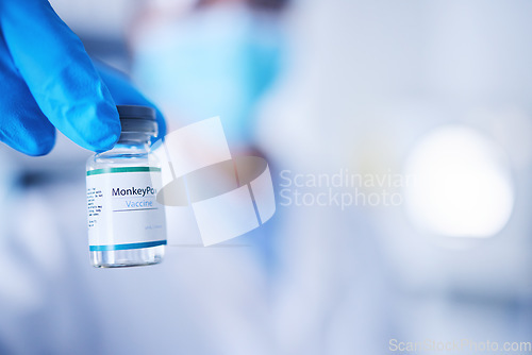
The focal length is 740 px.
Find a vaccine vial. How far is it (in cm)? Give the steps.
Location: (126, 197)
Edges: (121, 265), (132, 105)
Apparent span = sqrt((132 - 121)^2 + (265 - 105)^2) = 160 px
True span ≈ 4.7 cm
Depth = focal length * true span / apparent span = 740 * 4.7 / 160 = 21.7 cm
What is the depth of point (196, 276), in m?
0.238
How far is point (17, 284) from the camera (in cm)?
24.3
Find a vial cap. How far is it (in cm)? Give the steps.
Location: (137, 119)
Edges: (116, 107), (156, 125)
Apparent span = sqrt((156 - 116)^2 + (125 - 107)^2) = 44 px
True span ≈ 1.3 cm
Depth = focal length * true span / apparent span = 740 * 1.3 / 44 = 21.9 cm
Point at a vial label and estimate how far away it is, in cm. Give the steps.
Location: (125, 208)
Edges: (121, 167), (128, 248)
Apparent span = sqrt((128 - 121)^2 + (248 - 167)^2) = 81 px
True span ≈ 2.4 cm
Depth = focal length * true span / apparent span = 740 * 2.4 / 81 = 21.9 cm
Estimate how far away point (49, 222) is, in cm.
24.2
